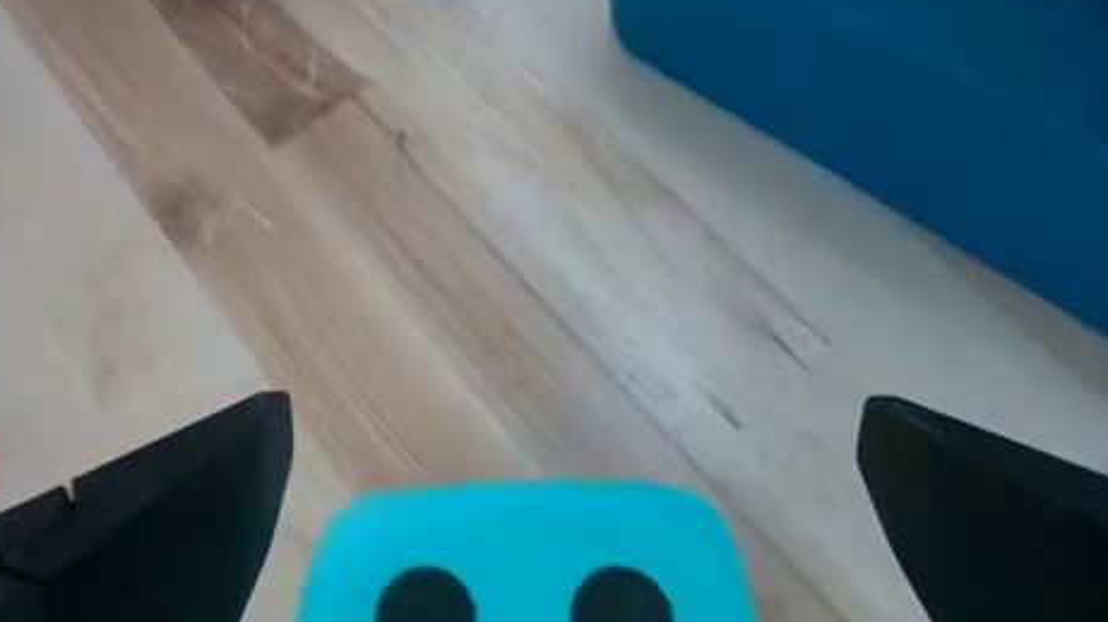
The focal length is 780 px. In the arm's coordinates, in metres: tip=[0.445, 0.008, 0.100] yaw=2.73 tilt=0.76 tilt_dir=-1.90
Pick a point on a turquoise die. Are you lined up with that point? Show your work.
Turquoise die: pixel (525, 601)
Where the gripper would land if it went straight down: (579, 464)
Gap right in the picture ≈ -0.009 m
Gap up in the picture ≈ -0.024 m
Picture right, in the arm's axes = (cos(yaw), sin(yaw)) = (cos(2.73), sin(2.73)) = (-0.916, 0.400)
Picture up, in the arm's axes = (-sin(yaw), cos(yaw)) = (-0.400, -0.916)
Move = gap right * picture right + gap up * picture up = -0.009 * (-0.916, 0.400) + (-0.024) * (-0.400, -0.916) = (0.018, 0.018) m
New position = tip + move = (0.445, 0.008) + (0.018, 0.018) = (0.463, 0.026) m
Distance to move = sqrt(0.018^2 + 0.018^2) = 0.025 m
Lined up (within 0.02 m)? 0.025 >= 0.02, so no
